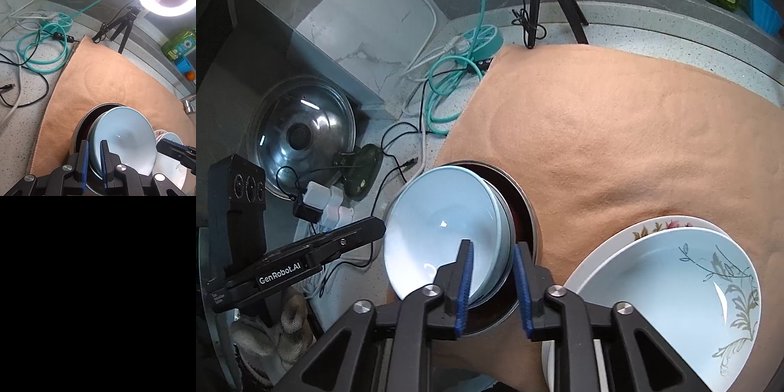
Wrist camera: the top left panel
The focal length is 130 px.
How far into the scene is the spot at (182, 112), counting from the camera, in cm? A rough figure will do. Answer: 48 centimeters
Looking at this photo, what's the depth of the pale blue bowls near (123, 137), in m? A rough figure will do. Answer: 0.16 meters
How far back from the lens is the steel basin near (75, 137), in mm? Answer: 137 millimeters
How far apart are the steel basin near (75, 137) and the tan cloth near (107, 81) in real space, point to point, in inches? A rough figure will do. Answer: 8 inches
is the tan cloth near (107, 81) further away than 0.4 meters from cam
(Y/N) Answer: N
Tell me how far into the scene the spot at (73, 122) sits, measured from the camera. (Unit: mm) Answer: 220 millimeters
